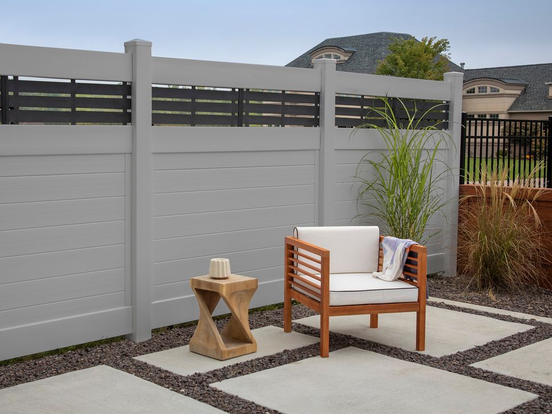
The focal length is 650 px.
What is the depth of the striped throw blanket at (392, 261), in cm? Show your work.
Edge pixels: (401, 238), (384, 280)
Actual size ≈ 29.7 cm
Size in pixels = √((401 − 384)² + (280 − 238)²) = 45 px
Distance = focal length × actual size ÷ size in pixels = 650 × 29.7 ÷ 45 = 429.0 cm
